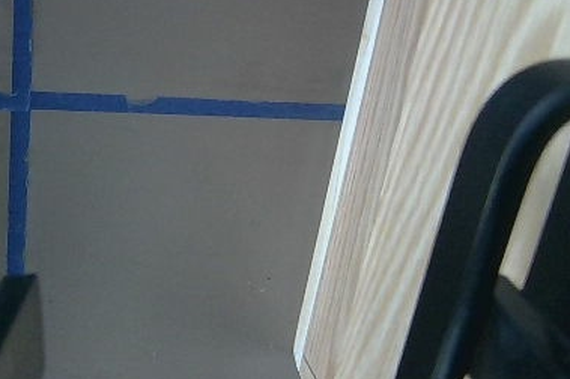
The side-to-side move that centers the gripper on the handle at x=489, y=215 is 4 cm right.
In my own camera frame, to point at the handle at x=489, y=215 I have to go up.
The handle at x=489, y=215 appears at a camera distance of 12 cm.
